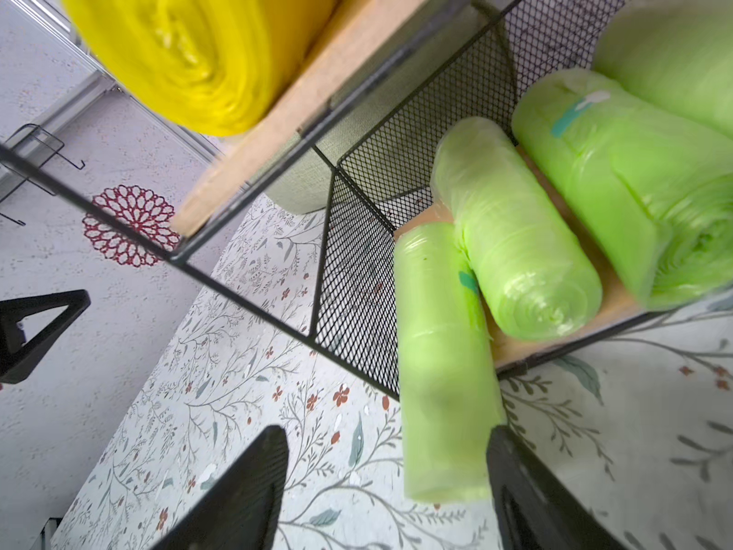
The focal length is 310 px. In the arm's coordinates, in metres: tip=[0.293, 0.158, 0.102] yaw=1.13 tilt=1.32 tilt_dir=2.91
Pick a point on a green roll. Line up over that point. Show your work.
Green roll: at (532, 266)
Spot straight below the gripper: (450, 472)
Error right in the picture ~ 0.055 m
Error up in the picture ~ 0.058 m
Picture right, in the arm's axes = (cos(yaw), sin(yaw)) = (cos(1.13), sin(1.13)) = (0.427, 0.904)
Picture up, in the arm's axes = (-sin(yaw), cos(yaw)) = (-0.904, 0.427)
Move = error right * picture right + error up * picture up = 0.055 * (0.427, 0.904) + 0.058 * (-0.904, 0.427) = (-0.029, 0.074) m
Goal = tip + move = (0.293, 0.158) + (-0.029, 0.074) = (0.264, 0.232) m
Distance to move = sqrt((-0.029)**2 + 0.074**2) = 0.079 m
Already lined up (within 0.02 m)? 0.079 >= 0.02, so no
